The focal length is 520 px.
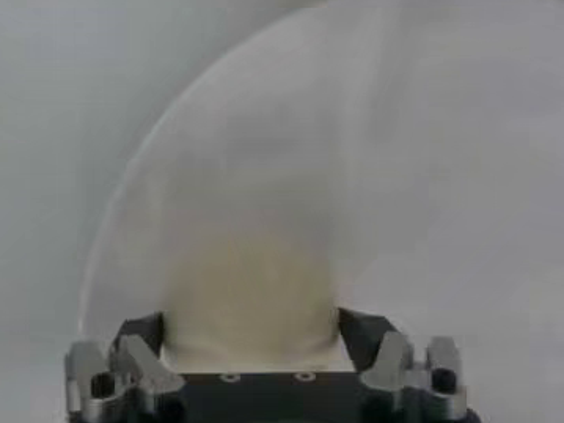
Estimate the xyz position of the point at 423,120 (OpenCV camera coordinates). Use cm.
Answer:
(6.1, -4.0, 23.4)

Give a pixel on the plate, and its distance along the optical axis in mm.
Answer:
(542, 145), 244 mm

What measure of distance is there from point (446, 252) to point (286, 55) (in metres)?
0.116

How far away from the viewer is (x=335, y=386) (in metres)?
0.161

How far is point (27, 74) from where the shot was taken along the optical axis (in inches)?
9.01

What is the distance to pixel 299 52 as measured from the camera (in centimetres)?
21.5

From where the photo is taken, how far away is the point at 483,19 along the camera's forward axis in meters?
0.222

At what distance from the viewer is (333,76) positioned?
8.71 inches

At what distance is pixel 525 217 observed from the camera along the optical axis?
24.9 centimetres

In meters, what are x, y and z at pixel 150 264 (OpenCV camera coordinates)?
(-0.057, 0.023, 0.219)

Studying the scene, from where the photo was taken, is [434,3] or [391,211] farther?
[391,211]

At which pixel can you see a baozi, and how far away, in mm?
(247, 286), 237 mm

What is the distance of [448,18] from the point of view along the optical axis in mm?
220

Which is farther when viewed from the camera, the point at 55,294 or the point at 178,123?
the point at 55,294

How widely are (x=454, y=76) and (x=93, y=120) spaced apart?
162 millimetres

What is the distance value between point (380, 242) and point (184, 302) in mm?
94

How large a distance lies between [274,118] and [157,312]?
0.319ft

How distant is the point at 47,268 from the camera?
23.4cm
